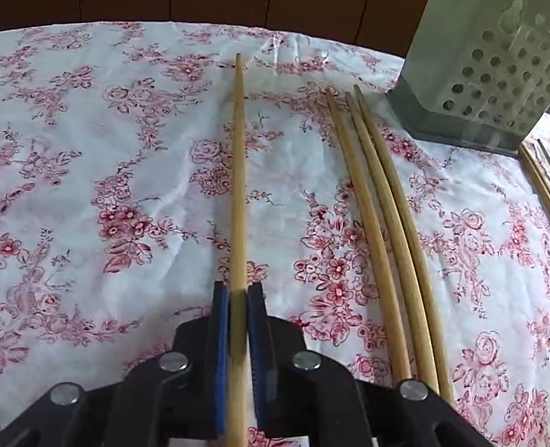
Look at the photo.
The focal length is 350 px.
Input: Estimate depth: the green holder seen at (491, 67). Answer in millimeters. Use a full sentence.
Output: From the lens, the green holder seen at (491, 67) is about 181 mm away.
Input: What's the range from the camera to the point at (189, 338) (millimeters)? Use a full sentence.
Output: Seen from the camera, the point at (189, 338) lies at a depth of 84 mm.
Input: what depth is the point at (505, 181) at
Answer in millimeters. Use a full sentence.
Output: From the lens, the point at (505, 181) is about 227 mm away.
